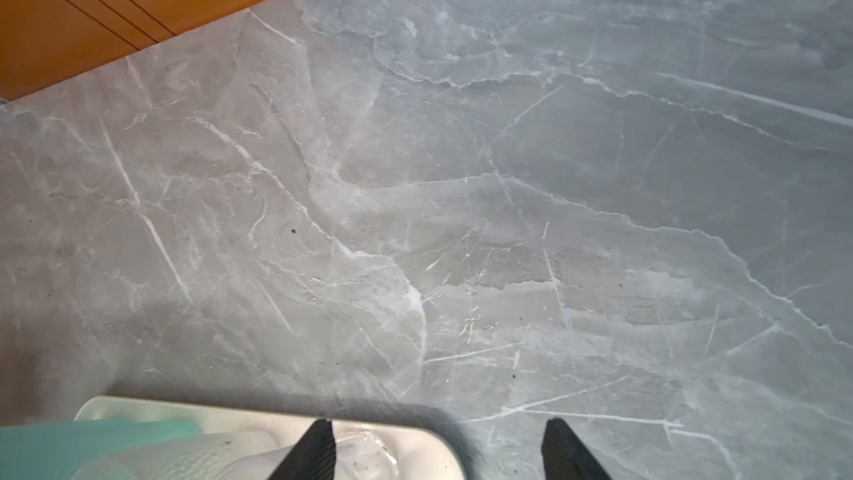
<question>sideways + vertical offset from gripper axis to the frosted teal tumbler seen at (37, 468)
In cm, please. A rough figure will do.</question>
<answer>22 centimeters to the left, 10 centimeters down</answer>
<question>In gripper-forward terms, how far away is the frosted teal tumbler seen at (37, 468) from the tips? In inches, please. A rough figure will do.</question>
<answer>about 2 inches</answer>
